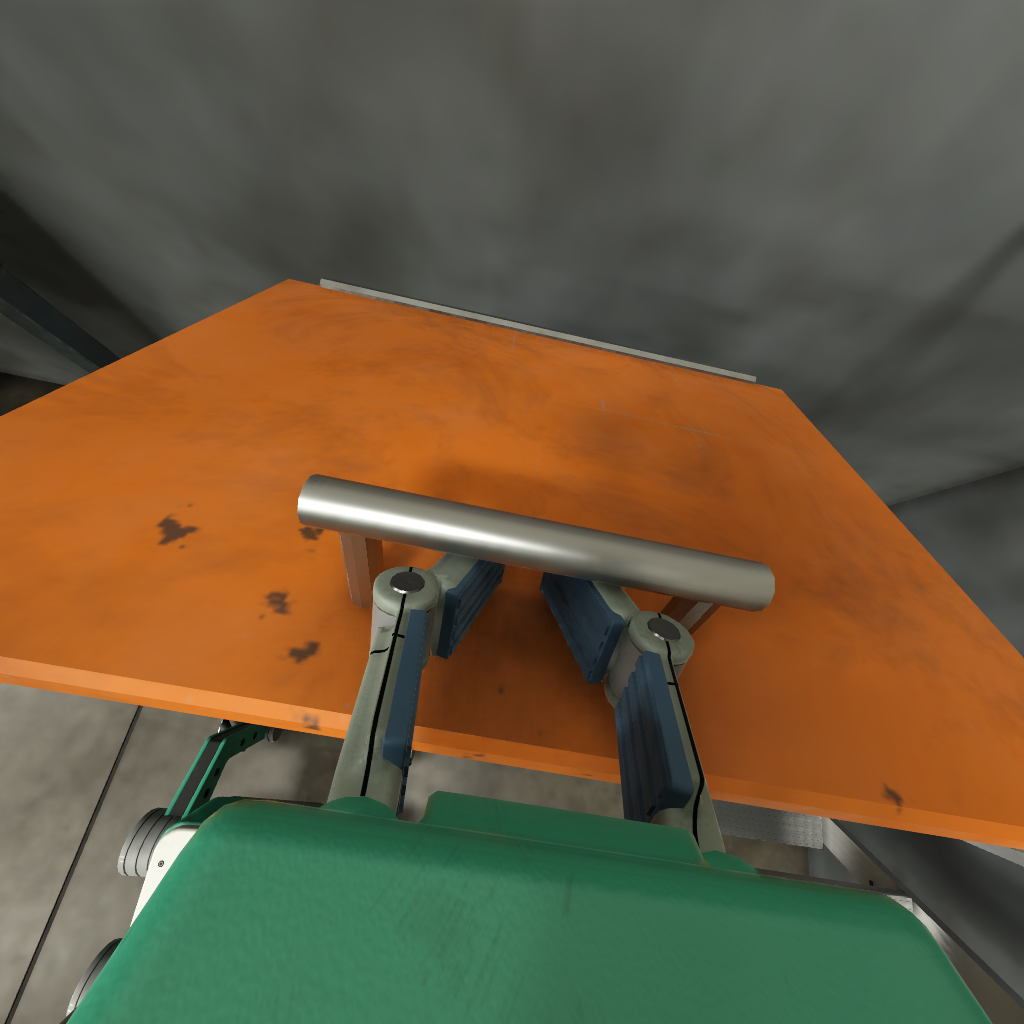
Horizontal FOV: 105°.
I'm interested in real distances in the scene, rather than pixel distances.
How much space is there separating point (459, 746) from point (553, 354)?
0.282 metres

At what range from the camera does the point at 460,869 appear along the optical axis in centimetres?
3.4

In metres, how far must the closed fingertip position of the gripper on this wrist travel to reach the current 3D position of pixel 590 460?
0.105

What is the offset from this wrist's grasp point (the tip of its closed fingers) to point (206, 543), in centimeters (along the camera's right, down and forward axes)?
(-10.9, -0.9, 0.8)

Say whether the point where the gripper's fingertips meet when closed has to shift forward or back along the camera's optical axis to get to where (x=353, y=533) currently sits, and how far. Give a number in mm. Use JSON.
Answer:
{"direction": "back", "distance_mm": 25}

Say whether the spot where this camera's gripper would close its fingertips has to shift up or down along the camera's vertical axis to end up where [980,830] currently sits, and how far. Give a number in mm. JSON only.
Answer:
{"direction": "down", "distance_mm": 74}

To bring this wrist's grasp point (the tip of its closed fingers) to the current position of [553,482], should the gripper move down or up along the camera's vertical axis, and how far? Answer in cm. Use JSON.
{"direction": "up", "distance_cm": 3.4}

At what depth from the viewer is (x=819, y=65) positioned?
0.323 metres

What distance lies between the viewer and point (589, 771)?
4.26 inches

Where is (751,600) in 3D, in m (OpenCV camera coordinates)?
(0.063, 0.023, 0.103)

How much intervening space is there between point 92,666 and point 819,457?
36.5cm

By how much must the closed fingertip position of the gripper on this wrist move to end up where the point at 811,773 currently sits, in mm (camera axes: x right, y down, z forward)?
(84, 58, -11)

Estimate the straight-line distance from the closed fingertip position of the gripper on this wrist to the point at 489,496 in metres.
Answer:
0.059

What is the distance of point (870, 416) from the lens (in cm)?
70.9

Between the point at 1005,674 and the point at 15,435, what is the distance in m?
0.403

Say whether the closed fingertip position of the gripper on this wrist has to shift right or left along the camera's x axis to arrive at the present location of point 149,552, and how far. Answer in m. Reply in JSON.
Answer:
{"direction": "left", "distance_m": 0.123}

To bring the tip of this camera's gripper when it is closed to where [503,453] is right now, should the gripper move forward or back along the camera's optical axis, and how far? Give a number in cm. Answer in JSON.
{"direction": "forward", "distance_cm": 7.6}

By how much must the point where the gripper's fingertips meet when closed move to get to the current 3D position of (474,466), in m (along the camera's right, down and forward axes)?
(-0.023, -0.041, 0.064)

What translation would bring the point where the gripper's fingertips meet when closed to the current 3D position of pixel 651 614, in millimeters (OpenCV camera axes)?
(30, 6, -28)

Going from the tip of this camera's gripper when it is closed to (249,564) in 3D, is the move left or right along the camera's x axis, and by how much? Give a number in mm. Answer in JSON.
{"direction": "left", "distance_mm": 93}
